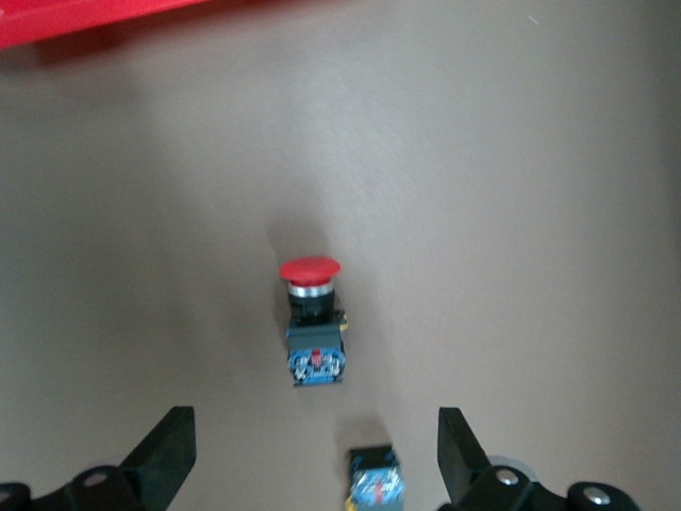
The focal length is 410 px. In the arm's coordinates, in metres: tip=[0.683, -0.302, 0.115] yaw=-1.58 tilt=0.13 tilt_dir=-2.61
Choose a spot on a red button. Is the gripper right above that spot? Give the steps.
Red button: pixel (313, 319)
Spot straight below the gripper: (317, 331)
Gap right in the image ~ -0.002 m
Gap up in the image ~ 0.007 m
Image right, in the arm's axes = (cos(yaw), sin(yaw)) = (cos(-1.58), sin(-1.58)) = (-0.009, -1.000)
Image up, in the arm's axes = (-sin(yaw), cos(yaw)) = (1.000, -0.009)
Move = gap right * image right + gap up * image up = -0.002 * (-0.009, -1.000) + 0.007 * (1.000, -0.009) = (0.007, 0.002) m
Goal = tip + move = (0.683, -0.302) + (0.007, 0.002) = (0.690, -0.300) m
Distance to move = sqrt(0.007**2 + 0.002**2) = 0.007 m
Lined up (within 0.02 m)? 0.007 < 0.02, so yes
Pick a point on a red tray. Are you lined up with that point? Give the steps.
Red tray: pixel (85, 19)
Spot straight below the gripper: (317, 331)
Gap right in the image ~ -0.116 m
Gap up in the image ~ 0.179 m
Image right, in the arm's axes = (cos(yaw), sin(yaw)) = (cos(-1.58), sin(-1.58)) = (-0.009, -1.000)
Image up, in the arm's axes = (-sin(yaw), cos(yaw)) = (1.000, -0.009)
Move = gap right * image right + gap up * image up = -0.116 * (-0.009, -1.000) + 0.179 * (1.000, -0.009) = (0.180, 0.114) m
Goal = tip + move = (0.683, -0.302) + (0.180, 0.114) = (0.863, -0.188) m
Distance to move = sqrt(0.180**2 + 0.114**2) = 0.213 m
Lined up (within 0.02 m)? 0.213 >= 0.02, so no
